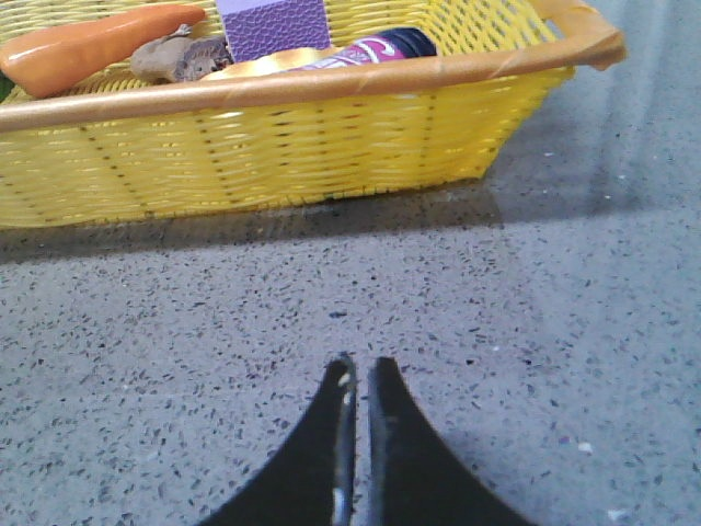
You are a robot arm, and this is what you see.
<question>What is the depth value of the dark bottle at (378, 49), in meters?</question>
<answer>0.241 m</answer>
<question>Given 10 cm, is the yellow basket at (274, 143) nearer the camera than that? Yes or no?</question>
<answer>no</answer>
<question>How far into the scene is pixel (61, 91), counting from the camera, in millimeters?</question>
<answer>389 mm</answer>
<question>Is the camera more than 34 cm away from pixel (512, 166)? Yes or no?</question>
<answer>no</answer>
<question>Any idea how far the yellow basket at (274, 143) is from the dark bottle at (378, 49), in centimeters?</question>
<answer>7.6 cm</answer>
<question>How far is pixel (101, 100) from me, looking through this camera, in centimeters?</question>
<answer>17.9 cm</answer>
